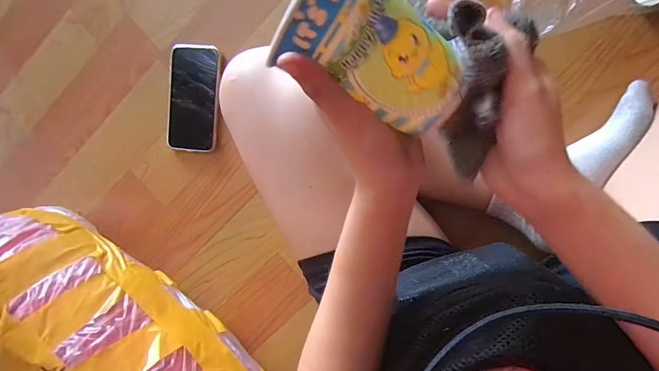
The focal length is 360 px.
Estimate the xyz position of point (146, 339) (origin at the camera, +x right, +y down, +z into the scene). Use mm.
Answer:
(-214, 180, 418)

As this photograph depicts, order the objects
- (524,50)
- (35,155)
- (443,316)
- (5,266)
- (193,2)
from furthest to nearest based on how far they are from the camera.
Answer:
1. (35,155)
2. (193,2)
3. (5,266)
4. (443,316)
5. (524,50)

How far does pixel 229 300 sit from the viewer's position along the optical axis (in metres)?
0.542

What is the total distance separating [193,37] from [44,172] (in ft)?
1.119

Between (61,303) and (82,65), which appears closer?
(61,303)

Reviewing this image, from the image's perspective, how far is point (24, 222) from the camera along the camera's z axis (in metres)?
0.448

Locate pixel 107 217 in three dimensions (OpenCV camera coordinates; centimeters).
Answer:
(-35.7, 5.1, 57.5)

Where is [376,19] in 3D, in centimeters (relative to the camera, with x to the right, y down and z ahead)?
(2.5, -8.8, 18.9)

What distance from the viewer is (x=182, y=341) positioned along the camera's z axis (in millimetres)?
432

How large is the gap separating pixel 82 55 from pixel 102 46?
40mm

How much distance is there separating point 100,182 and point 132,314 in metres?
0.243

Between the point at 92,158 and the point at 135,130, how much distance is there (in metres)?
0.088

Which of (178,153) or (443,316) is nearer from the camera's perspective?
(443,316)

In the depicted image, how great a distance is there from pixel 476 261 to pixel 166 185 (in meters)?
0.442

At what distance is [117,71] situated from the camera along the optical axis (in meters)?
0.546

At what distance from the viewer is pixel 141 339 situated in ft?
1.365

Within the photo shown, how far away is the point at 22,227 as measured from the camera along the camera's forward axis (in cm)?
44.2

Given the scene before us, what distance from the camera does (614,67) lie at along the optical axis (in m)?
0.446

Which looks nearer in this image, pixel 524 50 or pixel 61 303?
pixel 524 50

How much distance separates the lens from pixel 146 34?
0.534 metres

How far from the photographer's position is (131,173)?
547 mm

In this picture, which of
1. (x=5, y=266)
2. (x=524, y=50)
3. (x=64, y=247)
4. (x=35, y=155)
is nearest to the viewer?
(x=524, y=50)

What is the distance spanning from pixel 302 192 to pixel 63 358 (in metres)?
0.306
